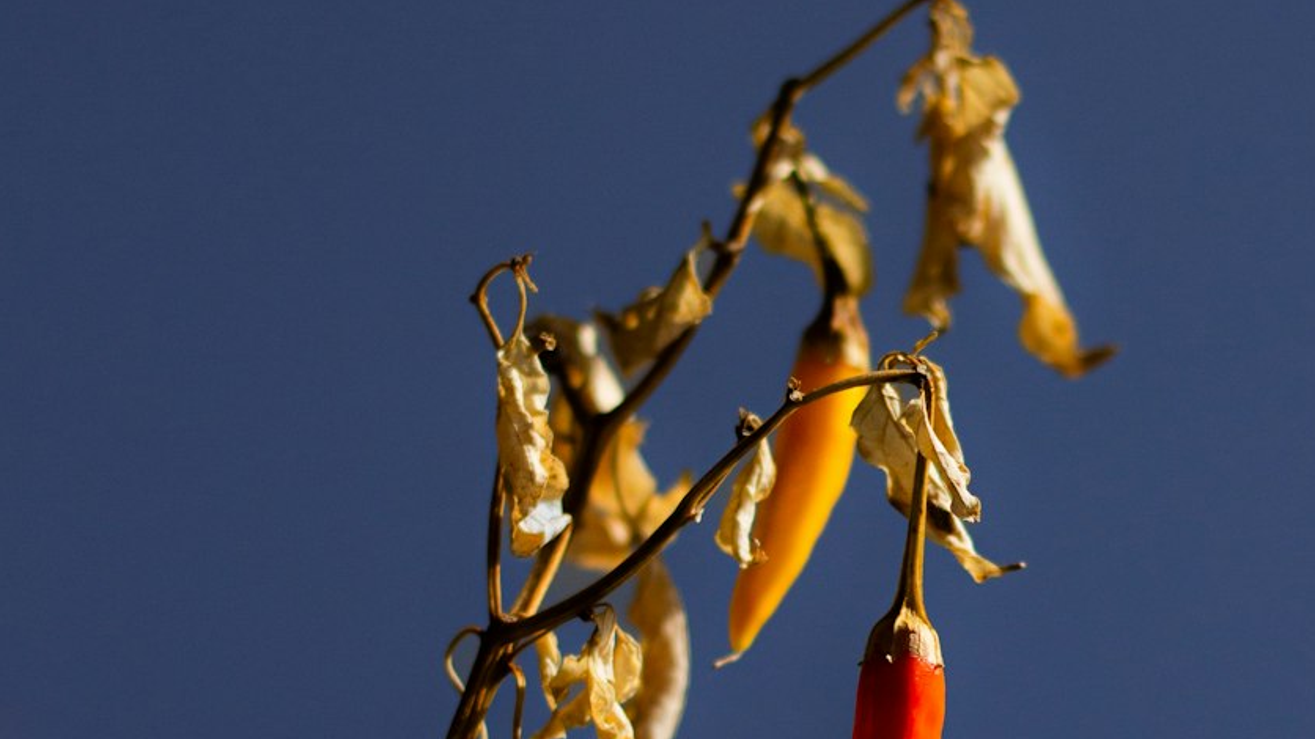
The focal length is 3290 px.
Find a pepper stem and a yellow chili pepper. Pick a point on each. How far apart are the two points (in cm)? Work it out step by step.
Pepper stem: pixel (914, 551), depth: about 42.8 cm
Yellow chili pepper: pixel (804, 463), depth: about 51.6 cm
Offset in the image plane: about 2.5 cm
Depth offset = 51.6 - 42.8 = 8.8 cm
Distance = sqrt(offset in the image plane^2 + depth offset^2) = sqrt(2.5^2 + 8.8^2) = 9.1 cm
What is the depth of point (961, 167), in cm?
51.1
